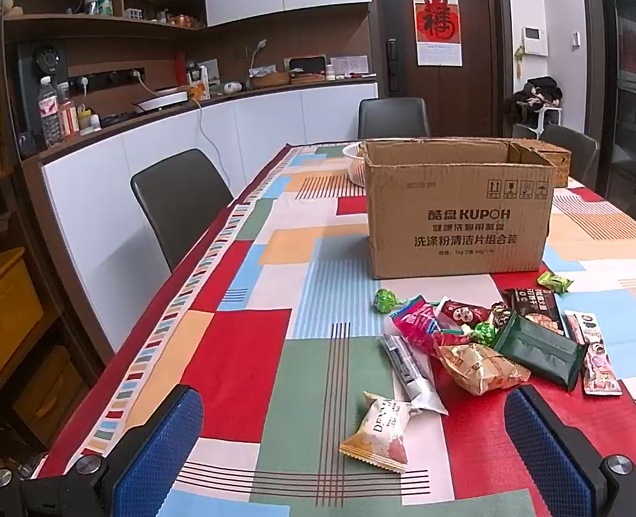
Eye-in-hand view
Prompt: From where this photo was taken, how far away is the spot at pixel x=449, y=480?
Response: Approx. 0.209 m

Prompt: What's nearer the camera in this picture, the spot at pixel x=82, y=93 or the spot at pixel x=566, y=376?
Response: The spot at pixel x=566, y=376

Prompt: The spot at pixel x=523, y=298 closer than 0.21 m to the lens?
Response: No

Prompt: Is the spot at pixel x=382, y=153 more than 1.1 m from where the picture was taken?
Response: No

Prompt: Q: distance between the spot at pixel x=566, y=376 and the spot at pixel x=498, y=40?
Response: Approx. 2.641 m

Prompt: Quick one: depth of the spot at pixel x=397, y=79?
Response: Approx. 2.345 m

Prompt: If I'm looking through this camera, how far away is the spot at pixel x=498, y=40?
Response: Approx. 2.025 m

